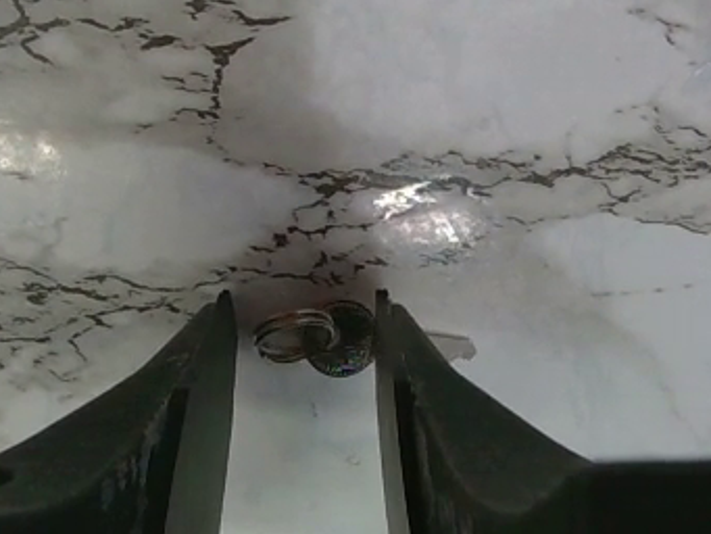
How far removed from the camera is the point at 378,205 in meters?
0.148

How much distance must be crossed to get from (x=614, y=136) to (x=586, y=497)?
12.6 centimetres

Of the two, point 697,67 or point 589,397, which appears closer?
point 697,67

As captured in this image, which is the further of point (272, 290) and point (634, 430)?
point (634, 430)

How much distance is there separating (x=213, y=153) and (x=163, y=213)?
0.014 m

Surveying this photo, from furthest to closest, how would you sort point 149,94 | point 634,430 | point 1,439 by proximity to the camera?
point 634,430 → point 1,439 → point 149,94

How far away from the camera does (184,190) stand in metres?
0.142

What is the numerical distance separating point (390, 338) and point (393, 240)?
30mm

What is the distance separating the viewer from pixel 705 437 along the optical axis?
185 millimetres

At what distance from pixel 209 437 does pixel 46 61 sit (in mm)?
65

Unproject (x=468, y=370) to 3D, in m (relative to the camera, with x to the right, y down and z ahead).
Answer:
(0.023, 0.021, 0.168)

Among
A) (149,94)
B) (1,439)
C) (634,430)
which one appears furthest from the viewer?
(634,430)

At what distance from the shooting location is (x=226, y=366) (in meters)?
0.135

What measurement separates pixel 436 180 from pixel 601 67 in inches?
1.38

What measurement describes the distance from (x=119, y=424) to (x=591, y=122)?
0.325 ft

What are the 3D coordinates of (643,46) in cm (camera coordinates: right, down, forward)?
(5.1, -3.9, 14.3)

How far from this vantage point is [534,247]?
0.157 metres

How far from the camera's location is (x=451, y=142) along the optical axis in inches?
5.72

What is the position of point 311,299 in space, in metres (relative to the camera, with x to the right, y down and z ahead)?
(-0.008, 0.006, 0.155)

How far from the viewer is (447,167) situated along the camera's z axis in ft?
0.483

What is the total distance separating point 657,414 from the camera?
181mm

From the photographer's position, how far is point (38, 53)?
0.128m

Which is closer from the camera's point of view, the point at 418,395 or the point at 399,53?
the point at 418,395
